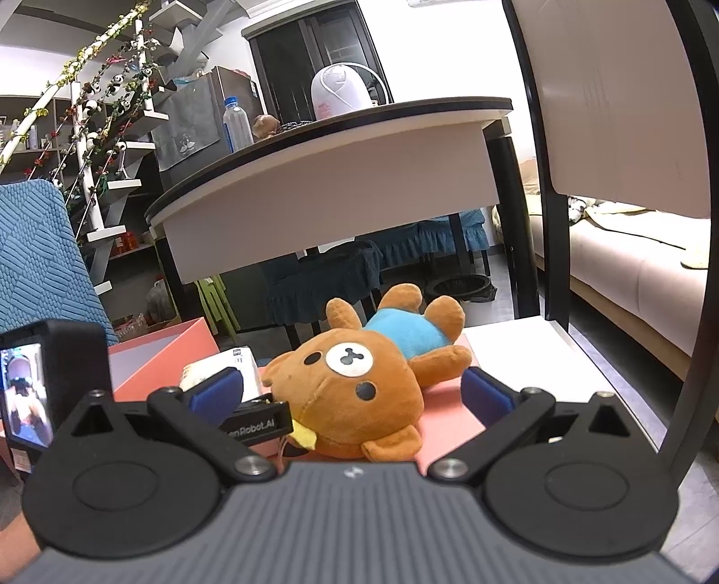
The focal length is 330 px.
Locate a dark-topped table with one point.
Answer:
[341, 148]

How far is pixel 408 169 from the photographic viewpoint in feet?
1.726

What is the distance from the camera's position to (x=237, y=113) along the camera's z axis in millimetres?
685

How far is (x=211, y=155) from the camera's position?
1.764 meters

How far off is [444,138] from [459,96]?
0.077 m

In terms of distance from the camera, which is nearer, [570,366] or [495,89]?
[570,366]

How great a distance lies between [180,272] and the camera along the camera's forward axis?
0.679 metres

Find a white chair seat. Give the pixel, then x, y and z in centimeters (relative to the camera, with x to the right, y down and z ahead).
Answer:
[517, 345], at (21.4, 6.9, 39.0)

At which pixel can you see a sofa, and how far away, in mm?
(629, 269), 623 mm

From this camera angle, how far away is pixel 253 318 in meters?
2.006

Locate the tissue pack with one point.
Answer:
(239, 359)

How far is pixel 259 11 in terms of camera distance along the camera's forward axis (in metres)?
1.863

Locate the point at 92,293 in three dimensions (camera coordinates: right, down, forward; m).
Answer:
(-0.544, 0.004, 0.555)

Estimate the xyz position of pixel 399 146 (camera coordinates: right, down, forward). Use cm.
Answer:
(7.9, -23.8, 51.0)

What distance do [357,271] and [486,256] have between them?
1.102 m

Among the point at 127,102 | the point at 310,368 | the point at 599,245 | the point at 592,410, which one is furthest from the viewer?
the point at 127,102

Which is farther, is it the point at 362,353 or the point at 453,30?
the point at 453,30

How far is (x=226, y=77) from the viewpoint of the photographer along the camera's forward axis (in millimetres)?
1674

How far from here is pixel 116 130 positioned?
1.216 m

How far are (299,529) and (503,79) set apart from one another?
2.571 meters

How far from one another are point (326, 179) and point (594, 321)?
1025 mm

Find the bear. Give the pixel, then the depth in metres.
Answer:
(355,386), 0.224 metres
